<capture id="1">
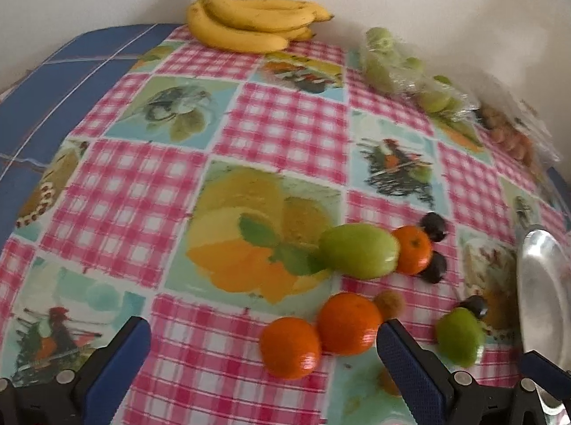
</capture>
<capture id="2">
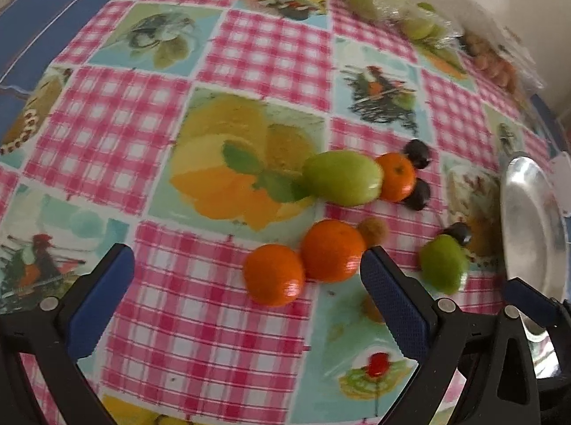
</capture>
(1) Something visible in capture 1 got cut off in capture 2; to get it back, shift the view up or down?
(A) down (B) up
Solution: B
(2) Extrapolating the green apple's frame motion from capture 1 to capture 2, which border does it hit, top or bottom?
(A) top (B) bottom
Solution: A
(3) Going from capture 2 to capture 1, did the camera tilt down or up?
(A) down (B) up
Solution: B
